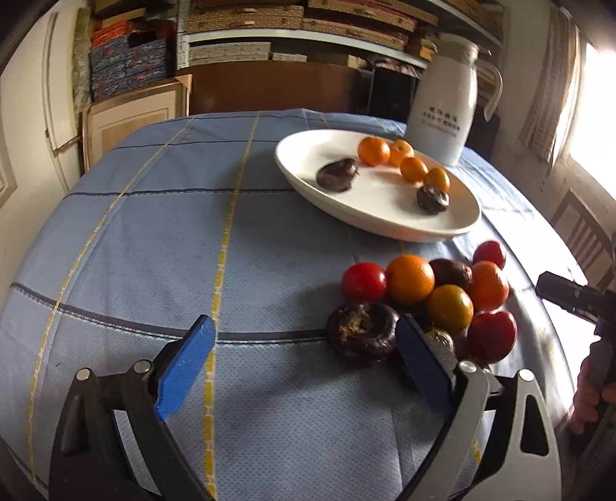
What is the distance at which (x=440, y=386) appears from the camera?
0.062m

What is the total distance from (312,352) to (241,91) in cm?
115.1

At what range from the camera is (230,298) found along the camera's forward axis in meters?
0.153

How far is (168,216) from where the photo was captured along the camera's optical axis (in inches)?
8.03

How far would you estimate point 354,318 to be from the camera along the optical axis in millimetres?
130

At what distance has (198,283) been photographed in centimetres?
15.8

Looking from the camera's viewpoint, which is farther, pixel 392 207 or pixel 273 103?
pixel 273 103

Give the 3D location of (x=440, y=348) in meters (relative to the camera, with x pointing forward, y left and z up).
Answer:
(0.076, -0.053, -0.037)

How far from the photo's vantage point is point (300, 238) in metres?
0.201

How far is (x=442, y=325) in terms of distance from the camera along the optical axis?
13.3cm

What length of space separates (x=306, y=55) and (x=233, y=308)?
4.133ft

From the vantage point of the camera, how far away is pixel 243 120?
44.2 cm

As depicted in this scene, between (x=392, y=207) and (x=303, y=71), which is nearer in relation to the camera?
(x=392, y=207)

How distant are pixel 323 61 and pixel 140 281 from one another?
1274mm

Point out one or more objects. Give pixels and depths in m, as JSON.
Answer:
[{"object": "dark brown fruit", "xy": [363, 332], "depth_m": 0.124}, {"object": "white plate", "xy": [385, 227], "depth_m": 0.173}, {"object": "blue tablecloth", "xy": [153, 239], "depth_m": 0.182}]

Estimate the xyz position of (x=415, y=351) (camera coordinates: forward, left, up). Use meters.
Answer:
(0.086, -0.047, -0.041)

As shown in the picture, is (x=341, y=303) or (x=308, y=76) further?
(x=308, y=76)

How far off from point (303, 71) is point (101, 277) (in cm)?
115.1
